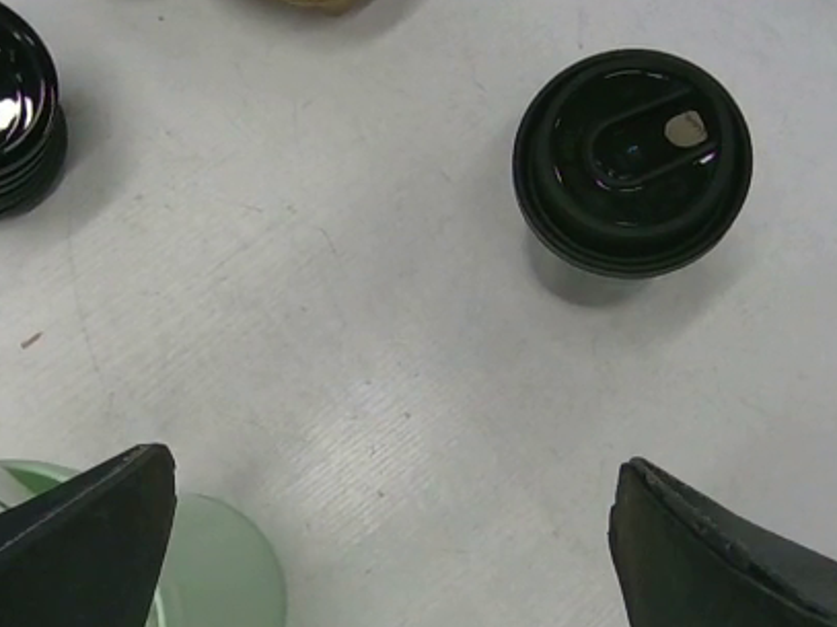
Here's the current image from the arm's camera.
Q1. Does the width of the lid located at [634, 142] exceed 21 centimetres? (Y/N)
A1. N

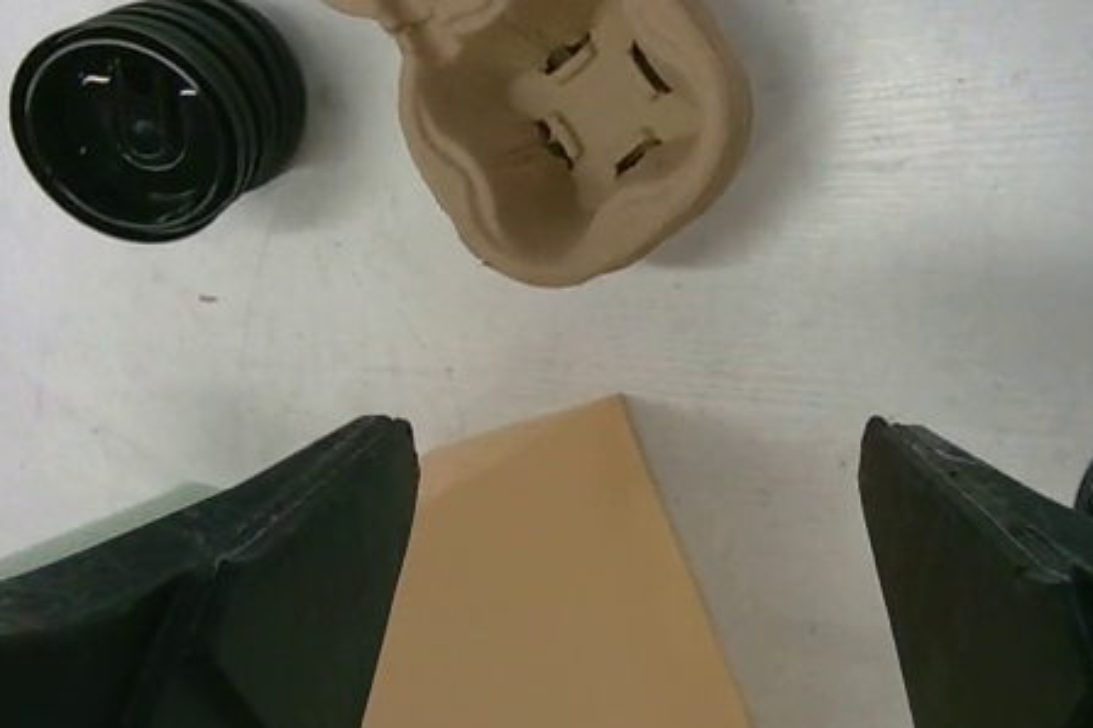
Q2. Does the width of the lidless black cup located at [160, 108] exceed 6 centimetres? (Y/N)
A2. Y

